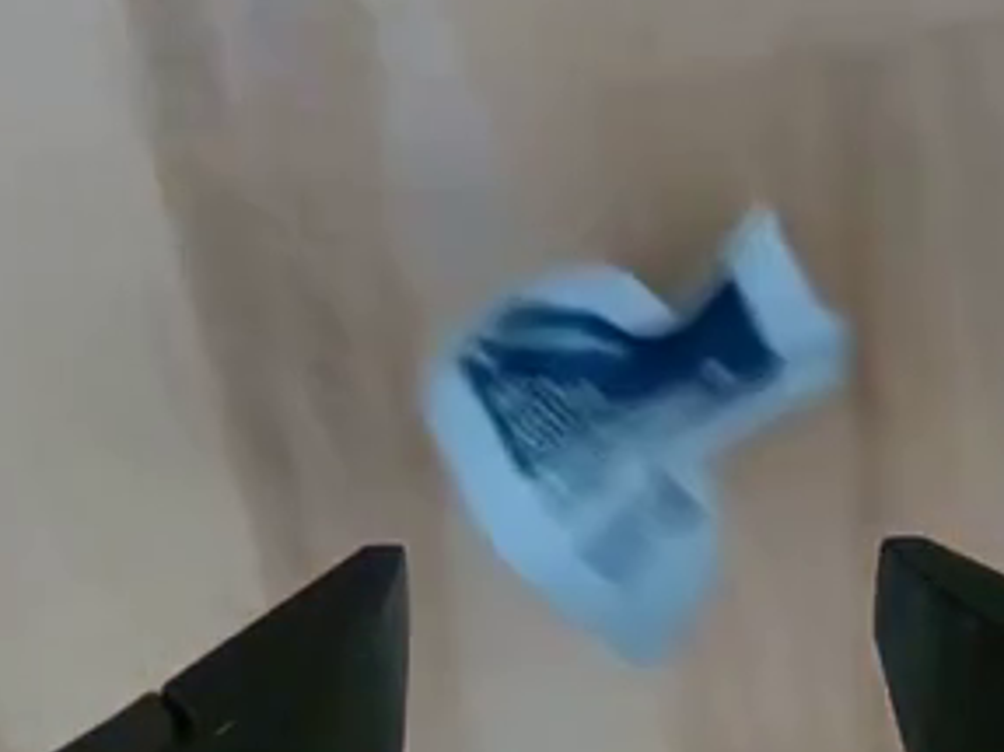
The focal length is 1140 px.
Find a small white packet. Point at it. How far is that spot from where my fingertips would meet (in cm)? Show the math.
Where the fingertips would meet: pixel (635, 580), depth ≈ 11.0 cm
Small white packet: pixel (596, 393), depth ≈ 12.3 cm
Ahead = object depth − fingertip depth = 12.3 − 11.0 = 1.3 cm
Right of the fingertips ≈ -0.3 cm
Down from the fingertips ≈ -1.8 cm
Distance = √(ahead² + right² + down²) = √(1.3² + (-0.3)² + (-1.8)²) = 2.2 cm
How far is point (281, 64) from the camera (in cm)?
11.7
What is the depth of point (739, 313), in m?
0.122
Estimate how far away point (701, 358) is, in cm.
12.2
